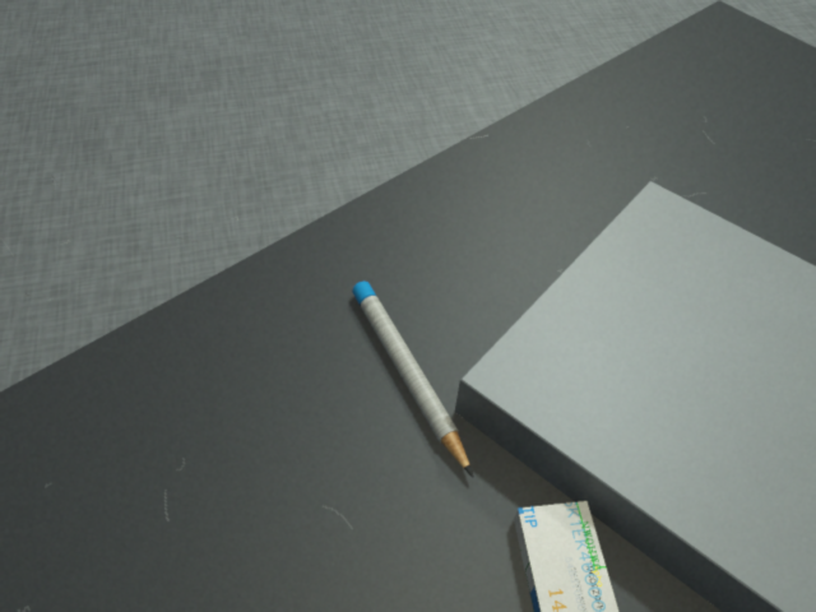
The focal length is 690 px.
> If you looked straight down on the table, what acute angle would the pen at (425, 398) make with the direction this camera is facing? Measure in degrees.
about 29°
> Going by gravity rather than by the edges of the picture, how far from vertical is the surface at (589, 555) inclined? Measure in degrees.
about 90°
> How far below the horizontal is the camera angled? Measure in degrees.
about 52°
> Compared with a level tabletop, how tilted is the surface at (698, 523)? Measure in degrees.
about 0°
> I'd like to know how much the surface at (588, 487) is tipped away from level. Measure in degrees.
about 90°
